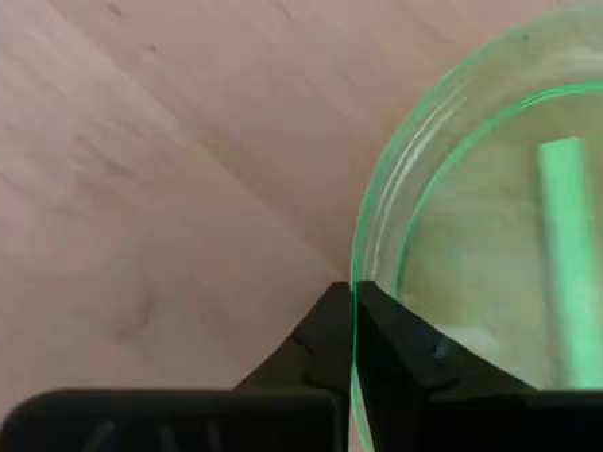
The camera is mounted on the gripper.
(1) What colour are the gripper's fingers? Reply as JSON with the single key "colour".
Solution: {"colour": "black"}
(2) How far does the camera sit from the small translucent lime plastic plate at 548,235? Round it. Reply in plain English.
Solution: The small translucent lime plastic plate at 548,235 sits about 5 inches away.
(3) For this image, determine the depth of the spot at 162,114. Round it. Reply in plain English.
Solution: The spot at 162,114 sits about 4 inches away.
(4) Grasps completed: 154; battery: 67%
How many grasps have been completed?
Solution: 154 grasps have been completed.
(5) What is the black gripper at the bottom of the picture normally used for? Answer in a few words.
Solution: Gripping and picking up objects
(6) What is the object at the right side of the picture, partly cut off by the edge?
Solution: It is a round, see-through plastic dish or lid with a raised rim.
